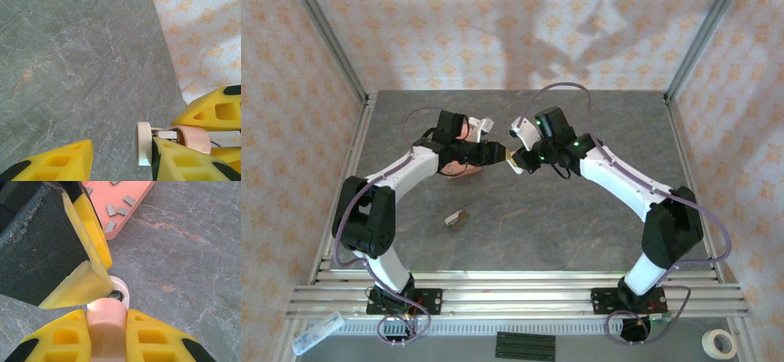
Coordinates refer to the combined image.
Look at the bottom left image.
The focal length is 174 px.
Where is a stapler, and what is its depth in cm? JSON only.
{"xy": [105, 324], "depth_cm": 7.4}
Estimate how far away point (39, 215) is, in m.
0.069
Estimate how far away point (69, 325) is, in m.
0.072
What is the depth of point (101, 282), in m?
0.093
